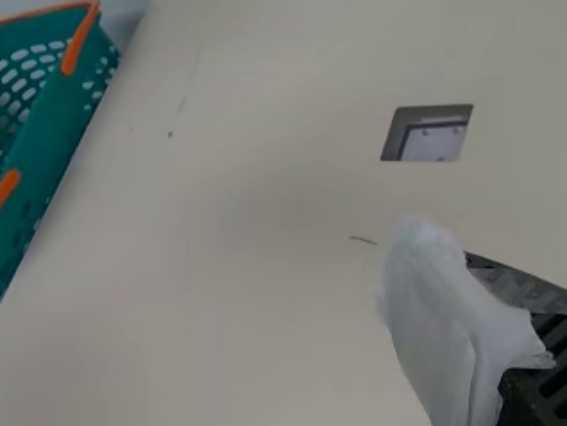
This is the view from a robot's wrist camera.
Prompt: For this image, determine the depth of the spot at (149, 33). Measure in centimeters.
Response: 80.6

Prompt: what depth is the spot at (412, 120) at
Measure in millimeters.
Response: 566

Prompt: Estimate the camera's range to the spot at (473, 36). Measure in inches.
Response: 22.8

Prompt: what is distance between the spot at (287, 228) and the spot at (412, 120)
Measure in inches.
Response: 5.0

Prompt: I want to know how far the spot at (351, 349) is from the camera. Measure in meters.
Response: 0.485

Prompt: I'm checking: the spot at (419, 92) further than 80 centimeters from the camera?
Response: Nope

